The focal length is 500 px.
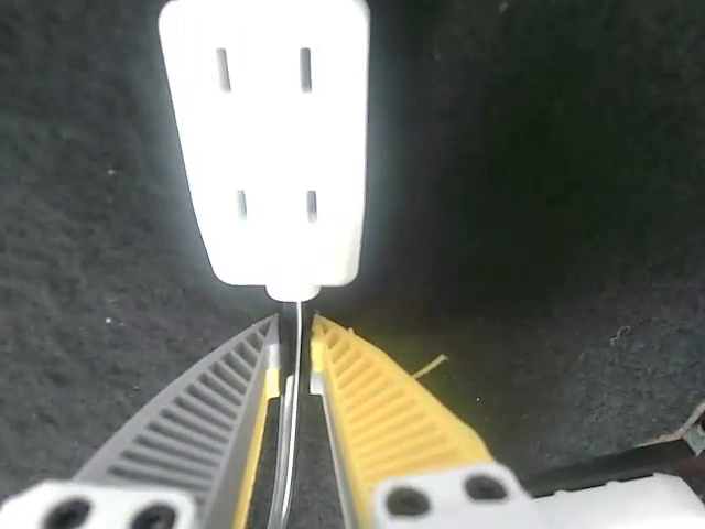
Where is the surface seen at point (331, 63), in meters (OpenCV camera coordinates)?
(-0.001, -0.029, 0.076)

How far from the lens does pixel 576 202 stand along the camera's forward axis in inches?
4.28

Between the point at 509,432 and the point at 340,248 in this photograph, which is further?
the point at 509,432

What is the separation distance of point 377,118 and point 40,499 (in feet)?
0.276

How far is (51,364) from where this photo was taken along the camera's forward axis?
0.413 feet

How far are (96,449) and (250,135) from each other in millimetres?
107

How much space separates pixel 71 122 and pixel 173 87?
1.35 inches

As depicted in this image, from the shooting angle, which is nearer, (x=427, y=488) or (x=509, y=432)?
(x=427, y=488)

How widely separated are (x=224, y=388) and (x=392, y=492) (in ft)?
0.128

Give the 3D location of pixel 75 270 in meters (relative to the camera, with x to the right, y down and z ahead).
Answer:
(-0.060, 0.003, 0.114)

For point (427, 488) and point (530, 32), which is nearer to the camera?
point (427, 488)

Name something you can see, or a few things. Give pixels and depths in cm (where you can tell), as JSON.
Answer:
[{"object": "thin cord", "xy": [289, 442]}, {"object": "white outlet socket", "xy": [266, 144], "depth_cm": 8.3}]

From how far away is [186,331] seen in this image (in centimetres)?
12.2

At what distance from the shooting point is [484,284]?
117 mm

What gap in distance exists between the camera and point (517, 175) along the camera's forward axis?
106mm

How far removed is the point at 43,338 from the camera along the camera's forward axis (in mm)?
122

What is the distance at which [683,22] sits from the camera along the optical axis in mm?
93

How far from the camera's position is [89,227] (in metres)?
0.110
